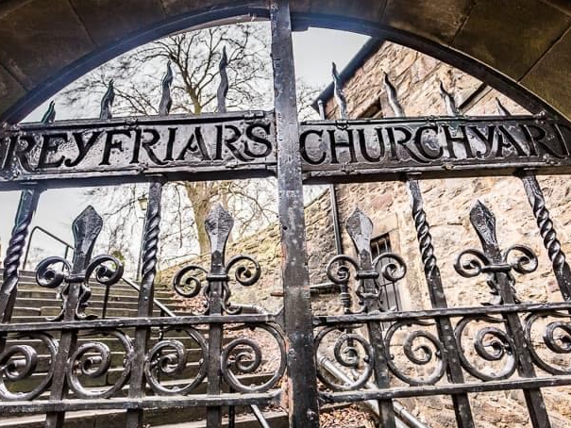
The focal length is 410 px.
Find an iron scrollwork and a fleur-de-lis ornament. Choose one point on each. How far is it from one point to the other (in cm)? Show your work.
Iron scrollwork: pixel (218, 304), depth ~ 117.6 cm
Fleur-de-lis ornament: pixel (79, 267), depth ~ 122.7 cm
Gap across the image ~ 43.0 cm
Depth gap = 122.7 - 117.6 = 5.1 cm
Straight-line distance = sqrt(gap across the image**2 + depth gap**2) = sqrt(43.0**2 + 5.1**2) = 43.3 cm
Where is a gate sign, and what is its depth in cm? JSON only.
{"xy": [257, 149], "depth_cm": 141.8}
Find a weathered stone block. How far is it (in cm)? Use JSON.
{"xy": [34, 34], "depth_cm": 147.3}
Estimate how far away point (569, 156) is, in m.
1.48
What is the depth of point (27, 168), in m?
1.40
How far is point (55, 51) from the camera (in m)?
1.55
